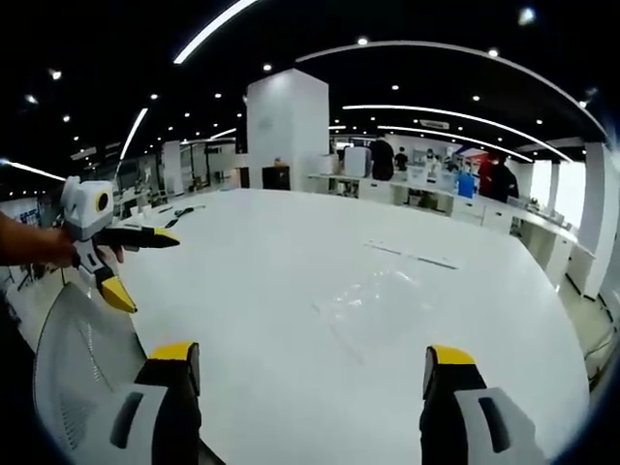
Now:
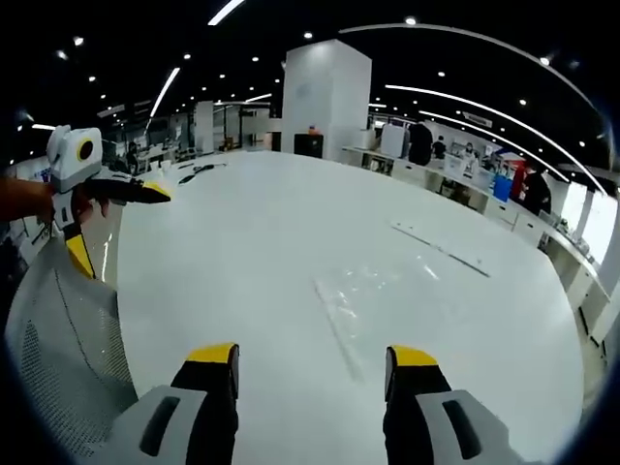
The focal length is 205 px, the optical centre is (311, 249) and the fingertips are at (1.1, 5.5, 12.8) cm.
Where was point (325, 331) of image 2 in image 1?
[333, 338]
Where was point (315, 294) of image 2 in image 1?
[314, 312]
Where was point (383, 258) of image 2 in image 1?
[364, 273]
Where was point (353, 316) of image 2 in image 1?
[351, 323]
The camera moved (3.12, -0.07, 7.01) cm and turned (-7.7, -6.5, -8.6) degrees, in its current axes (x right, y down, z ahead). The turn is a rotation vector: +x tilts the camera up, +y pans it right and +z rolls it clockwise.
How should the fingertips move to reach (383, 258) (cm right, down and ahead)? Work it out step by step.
Same point in image 1: (364, 273)
Lens distortion: small
Corrected for the turn = (364, 273) rotated by (7.7, 6.5, 8.6) degrees = (387, 255)
Disparity in x = 387 - 383 = 4 px, too small to triangulate
Depth: about 36.2 cm
Right of the camera: about 13.2 cm
Down from the camera: about 1.6 cm
Offset = (right, down, depth) - fingertips = (13.2, 1.6, 36.2) - (1.1, 5.5, 12.8) = (12.1, -3.9, 23.4) cm
If I closed now, would that point be between the fingertips? no
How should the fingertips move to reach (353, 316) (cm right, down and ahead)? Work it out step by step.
Same point in image 1: (351, 323)
Lens distortion: too large to triangulate
Depth: about 24.9 cm
Right of the camera: about 5.3 cm
Down from the camera: about 8.5 cm
Offset = (right, down, depth) - fingertips = (5.3, 8.5, 24.9) - (1.1, 5.5, 12.8) = (4.2, 3.0, 12.1) cm
If I closed now, would that point be between the fingertips? no
